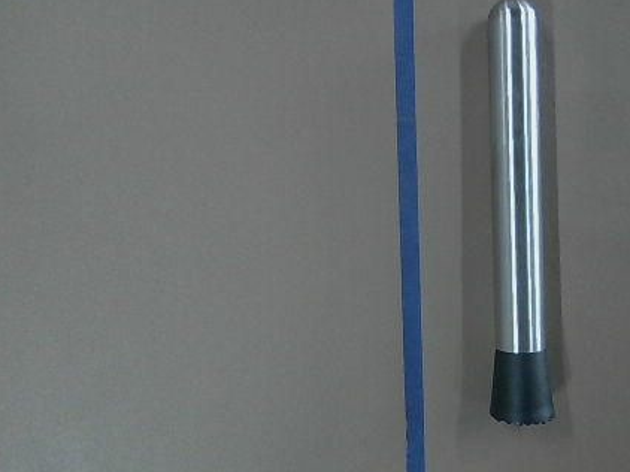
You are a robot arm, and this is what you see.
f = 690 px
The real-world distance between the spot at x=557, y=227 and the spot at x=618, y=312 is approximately 5.7 cm.
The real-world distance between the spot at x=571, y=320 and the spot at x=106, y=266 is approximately 24.5 cm.
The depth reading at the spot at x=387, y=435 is 36.9 cm.
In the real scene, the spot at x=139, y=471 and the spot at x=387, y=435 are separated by 13.3 cm, point to point.
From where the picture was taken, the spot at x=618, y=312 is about 35.7 cm away.
